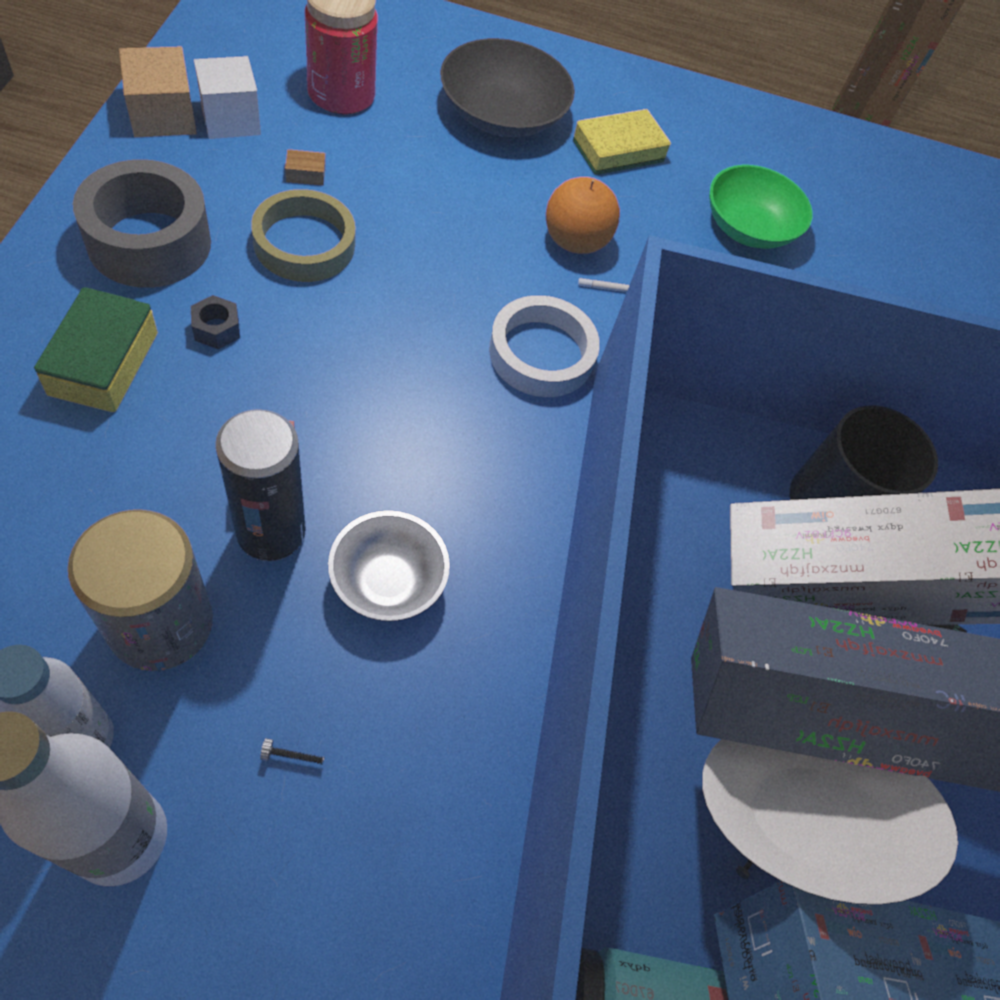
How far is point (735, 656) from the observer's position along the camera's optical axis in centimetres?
53.3

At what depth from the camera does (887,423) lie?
0.751 metres

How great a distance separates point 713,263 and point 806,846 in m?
0.414

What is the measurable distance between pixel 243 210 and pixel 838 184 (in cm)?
65.1

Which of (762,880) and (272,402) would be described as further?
(272,402)

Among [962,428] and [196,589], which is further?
[962,428]

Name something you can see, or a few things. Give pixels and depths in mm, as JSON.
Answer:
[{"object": "can", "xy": [263, 483], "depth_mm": 589}]

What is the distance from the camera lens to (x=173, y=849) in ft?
1.922

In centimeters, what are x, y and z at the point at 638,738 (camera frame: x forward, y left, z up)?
(66.5, -10.2, -17.6)

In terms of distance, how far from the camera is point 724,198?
0.962 meters

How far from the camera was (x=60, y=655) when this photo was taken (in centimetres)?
63.6

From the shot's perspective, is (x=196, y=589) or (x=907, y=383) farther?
(x=907, y=383)

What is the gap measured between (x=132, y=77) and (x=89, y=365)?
0.334 metres

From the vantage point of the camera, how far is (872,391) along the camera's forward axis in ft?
2.545

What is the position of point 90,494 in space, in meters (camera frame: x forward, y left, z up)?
(0.699, 0.317, 0.004)

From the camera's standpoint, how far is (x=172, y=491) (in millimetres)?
711

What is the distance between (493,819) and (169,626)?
255 mm

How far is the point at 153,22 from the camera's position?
2.194m
